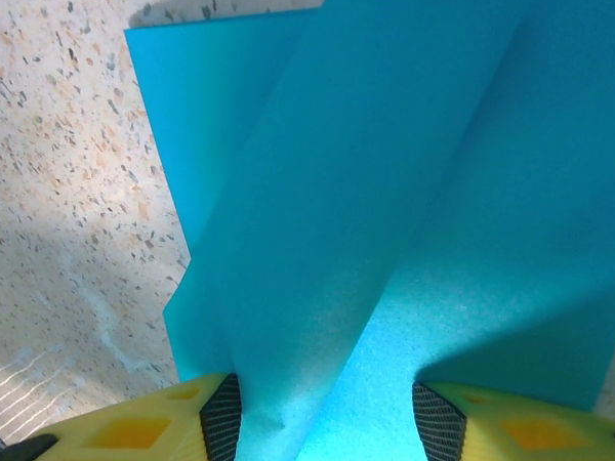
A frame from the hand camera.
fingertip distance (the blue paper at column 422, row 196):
2 inches
